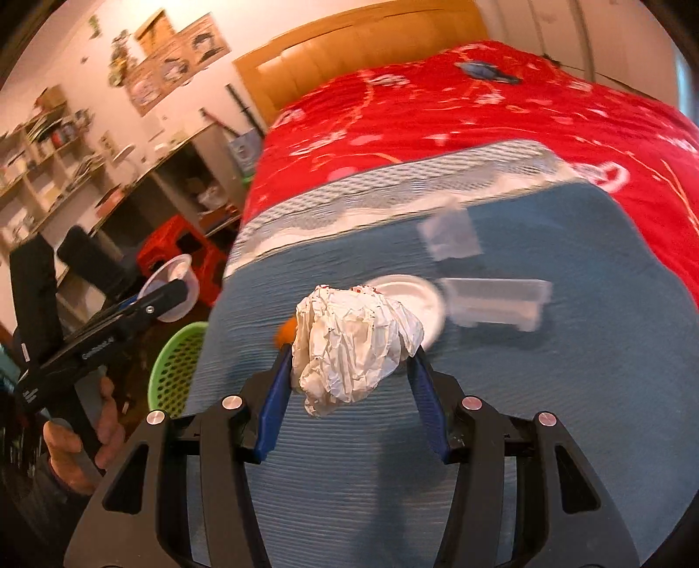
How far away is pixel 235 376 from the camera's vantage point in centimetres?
26.8

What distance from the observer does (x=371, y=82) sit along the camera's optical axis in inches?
44.03

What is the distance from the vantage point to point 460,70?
36.50 inches

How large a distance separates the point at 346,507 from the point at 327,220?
0.381 meters

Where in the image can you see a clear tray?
(494, 302)

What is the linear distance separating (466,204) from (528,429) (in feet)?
1.062

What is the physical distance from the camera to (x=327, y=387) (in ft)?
0.301

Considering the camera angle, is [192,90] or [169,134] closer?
[192,90]

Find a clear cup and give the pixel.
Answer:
(450,236)

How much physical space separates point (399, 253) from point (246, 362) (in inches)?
8.48

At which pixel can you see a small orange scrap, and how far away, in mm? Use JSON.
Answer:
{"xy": [286, 332], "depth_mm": 264}

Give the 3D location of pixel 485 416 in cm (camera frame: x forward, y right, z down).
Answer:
(6.4, 3.9, 3.9)

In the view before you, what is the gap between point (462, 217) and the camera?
9.07 inches

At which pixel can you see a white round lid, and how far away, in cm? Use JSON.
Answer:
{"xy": [411, 297], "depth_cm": 25.5}

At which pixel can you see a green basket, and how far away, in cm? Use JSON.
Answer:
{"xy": [175, 367], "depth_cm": 55.9}

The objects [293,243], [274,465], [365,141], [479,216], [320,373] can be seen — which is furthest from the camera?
[365,141]

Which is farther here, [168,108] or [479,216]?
[168,108]

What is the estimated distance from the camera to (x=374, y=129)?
0.665 m

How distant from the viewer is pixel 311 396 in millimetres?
95

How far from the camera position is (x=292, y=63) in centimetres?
123.7

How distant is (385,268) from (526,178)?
267 mm

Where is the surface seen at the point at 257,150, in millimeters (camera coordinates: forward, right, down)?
(1548, -619, -871)
